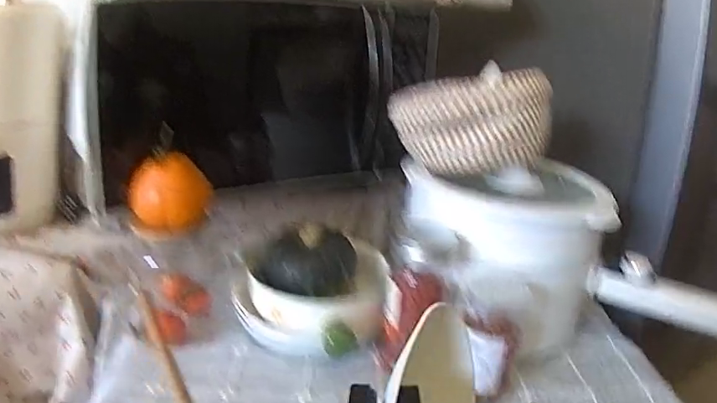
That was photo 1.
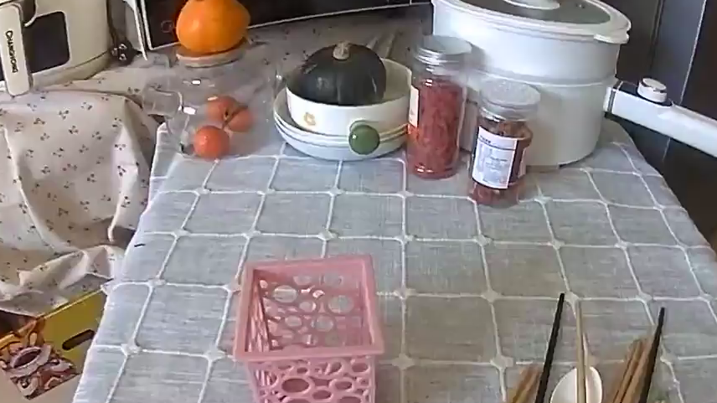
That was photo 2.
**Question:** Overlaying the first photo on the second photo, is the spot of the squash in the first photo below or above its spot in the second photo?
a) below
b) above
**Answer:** a

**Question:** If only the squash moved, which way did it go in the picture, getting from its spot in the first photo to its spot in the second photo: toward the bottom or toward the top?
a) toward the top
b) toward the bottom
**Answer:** a

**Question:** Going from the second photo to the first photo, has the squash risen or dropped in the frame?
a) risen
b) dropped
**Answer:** b

